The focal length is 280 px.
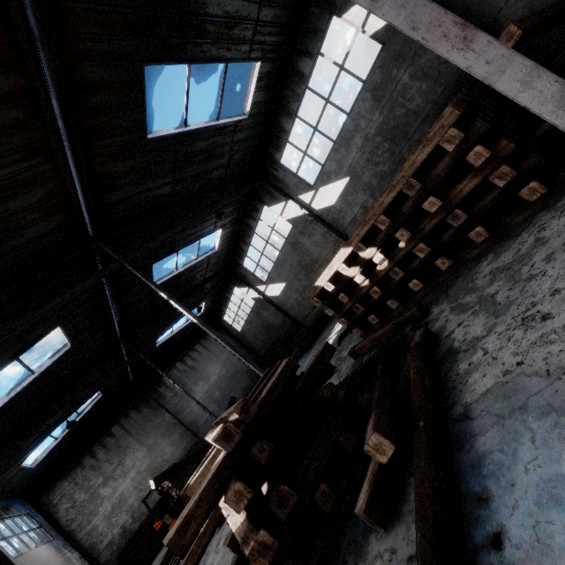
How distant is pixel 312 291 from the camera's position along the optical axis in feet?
26.2

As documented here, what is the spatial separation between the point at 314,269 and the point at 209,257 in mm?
6393

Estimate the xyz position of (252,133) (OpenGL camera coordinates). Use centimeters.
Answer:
(-126, 633, -1202)

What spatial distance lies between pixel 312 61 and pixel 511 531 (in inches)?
499

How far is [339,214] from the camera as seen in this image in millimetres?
13141

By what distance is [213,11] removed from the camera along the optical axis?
7.27 meters

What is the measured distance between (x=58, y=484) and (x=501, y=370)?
24169 millimetres

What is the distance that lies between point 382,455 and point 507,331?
1915mm

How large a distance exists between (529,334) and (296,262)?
1382 centimetres

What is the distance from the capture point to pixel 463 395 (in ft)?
9.96

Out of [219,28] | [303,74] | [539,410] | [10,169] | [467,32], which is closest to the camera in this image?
[539,410]

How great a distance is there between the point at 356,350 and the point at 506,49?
5.90 m

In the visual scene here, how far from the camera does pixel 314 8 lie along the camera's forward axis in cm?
923

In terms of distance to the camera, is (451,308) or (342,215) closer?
(451,308)

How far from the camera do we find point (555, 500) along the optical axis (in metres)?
1.74

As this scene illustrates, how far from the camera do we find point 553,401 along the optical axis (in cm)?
215

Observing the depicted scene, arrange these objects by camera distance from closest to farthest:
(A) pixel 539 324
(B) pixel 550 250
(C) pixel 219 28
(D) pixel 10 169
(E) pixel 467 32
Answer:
(E) pixel 467 32 < (A) pixel 539 324 < (B) pixel 550 250 < (D) pixel 10 169 < (C) pixel 219 28

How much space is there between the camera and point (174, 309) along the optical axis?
18.5 metres

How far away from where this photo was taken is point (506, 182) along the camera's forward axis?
4.11 meters

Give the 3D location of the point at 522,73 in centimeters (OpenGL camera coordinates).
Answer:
(198, 172, -233)

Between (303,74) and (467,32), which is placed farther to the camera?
(303,74)

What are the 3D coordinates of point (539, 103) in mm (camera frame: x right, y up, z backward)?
(2167, 1505, -2379)

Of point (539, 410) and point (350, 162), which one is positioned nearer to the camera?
point (539, 410)
